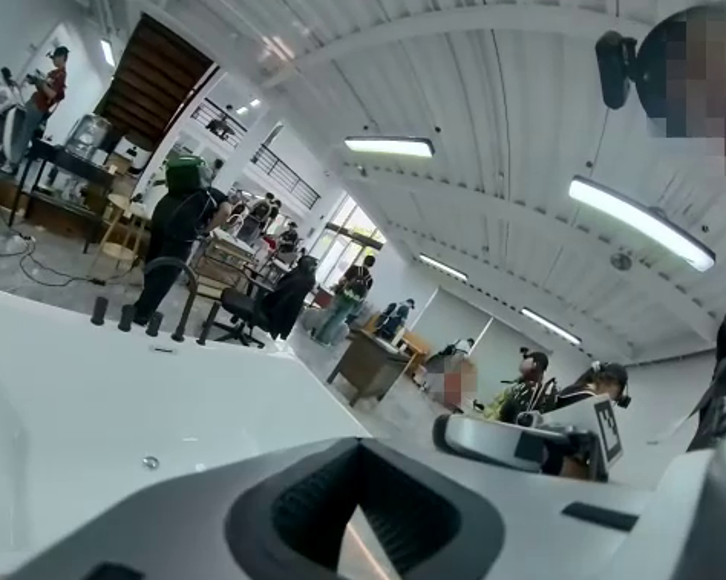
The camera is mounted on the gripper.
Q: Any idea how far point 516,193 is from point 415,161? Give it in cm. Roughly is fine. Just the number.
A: 119
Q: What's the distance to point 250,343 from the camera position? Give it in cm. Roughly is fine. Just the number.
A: 201
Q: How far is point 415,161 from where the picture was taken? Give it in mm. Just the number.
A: 2605
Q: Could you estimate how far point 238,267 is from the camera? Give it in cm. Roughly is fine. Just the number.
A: 282
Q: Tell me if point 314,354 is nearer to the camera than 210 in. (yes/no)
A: yes
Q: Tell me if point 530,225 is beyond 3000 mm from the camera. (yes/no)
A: no
